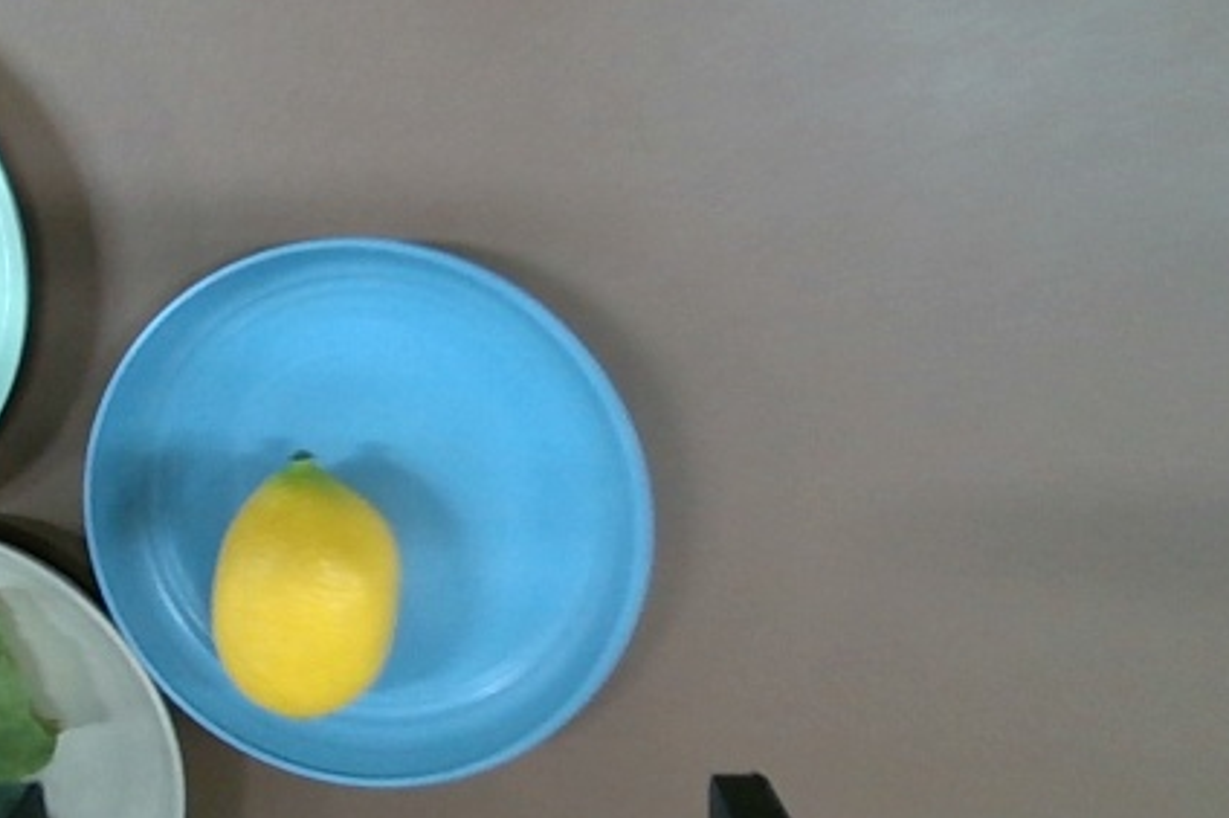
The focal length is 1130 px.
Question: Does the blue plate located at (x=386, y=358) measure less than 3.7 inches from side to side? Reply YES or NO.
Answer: NO

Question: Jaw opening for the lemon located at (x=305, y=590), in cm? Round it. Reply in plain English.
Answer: The lemon located at (x=305, y=590) has a width of 7 centimetres.

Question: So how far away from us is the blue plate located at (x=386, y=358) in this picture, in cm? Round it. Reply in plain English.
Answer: Relative to the camera, the blue plate located at (x=386, y=358) sits at a depth of 39 centimetres.

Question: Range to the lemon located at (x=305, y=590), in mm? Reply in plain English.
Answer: The lemon located at (x=305, y=590) sits 352 millimetres from the camera.

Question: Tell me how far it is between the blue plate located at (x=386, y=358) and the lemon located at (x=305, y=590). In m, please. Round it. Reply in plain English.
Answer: The distance from the blue plate located at (x=386, y=358) to the lemon located at (x=305, y=590) is 0.09 metres.

